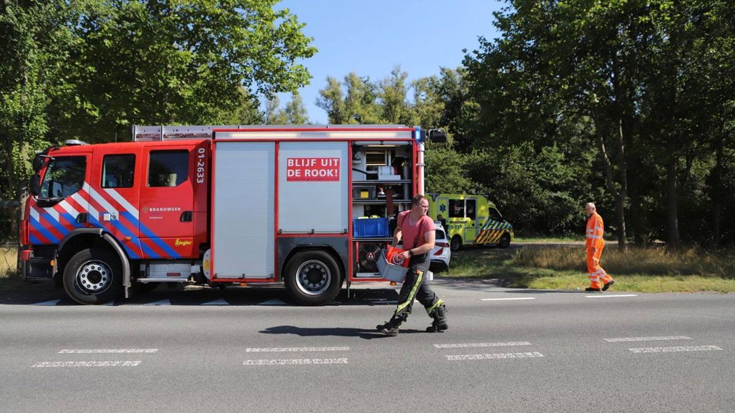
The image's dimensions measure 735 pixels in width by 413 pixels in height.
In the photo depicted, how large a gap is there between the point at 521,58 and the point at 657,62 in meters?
4.08

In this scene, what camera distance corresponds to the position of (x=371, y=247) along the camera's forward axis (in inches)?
358

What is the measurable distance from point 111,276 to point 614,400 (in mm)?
8049

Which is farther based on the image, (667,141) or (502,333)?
(667,141)

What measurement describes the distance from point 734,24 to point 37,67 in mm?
19432

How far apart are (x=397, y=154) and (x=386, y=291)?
2959 mm

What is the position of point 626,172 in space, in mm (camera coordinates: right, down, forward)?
(9896, -1312, 20312)

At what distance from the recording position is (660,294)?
10492 millimetres

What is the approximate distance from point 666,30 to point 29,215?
1700cm

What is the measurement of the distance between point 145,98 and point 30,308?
39.2 ft

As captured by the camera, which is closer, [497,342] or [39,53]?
[497,342]

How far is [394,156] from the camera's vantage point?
9516mm

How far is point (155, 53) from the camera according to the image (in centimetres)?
1855

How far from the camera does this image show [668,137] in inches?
667

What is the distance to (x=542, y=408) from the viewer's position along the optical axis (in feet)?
13.5

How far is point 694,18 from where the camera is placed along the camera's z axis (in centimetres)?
1608

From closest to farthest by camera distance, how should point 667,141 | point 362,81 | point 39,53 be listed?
point 39,53 < point 667,141 < point 362,81

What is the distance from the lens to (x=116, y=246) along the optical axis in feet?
29.6

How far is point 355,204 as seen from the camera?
9.23 metres

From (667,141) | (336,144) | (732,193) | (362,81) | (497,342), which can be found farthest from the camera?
(362,81)

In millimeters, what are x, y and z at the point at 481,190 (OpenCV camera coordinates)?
(7191, -985, 33438)

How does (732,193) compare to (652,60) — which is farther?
(732,193)

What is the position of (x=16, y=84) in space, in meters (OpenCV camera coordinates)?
(-9.68, -3.35, 14.63)
